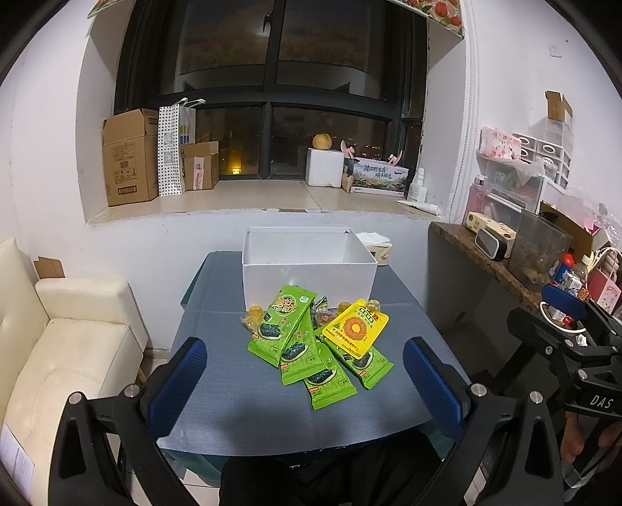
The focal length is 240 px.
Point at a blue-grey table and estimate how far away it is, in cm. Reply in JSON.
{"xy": [233, 413], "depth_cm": 30.5}
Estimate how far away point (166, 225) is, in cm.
69.1
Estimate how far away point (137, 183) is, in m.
0.743
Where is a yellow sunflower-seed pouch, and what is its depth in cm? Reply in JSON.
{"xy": [356, 329], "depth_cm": 43.1}
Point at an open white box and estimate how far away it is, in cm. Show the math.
Position in the image: (309, 278)
Edge pixels: (242, 268), (376, 268)
Size in pixels = 376 − 242 = 134 px
Real size ≈ 28.0 cm
Distance from the camera = focal length × real size ÷ size in pixels = 240 × 28.0 ÷ 134 = 50.1 cm
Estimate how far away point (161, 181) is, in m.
0.832
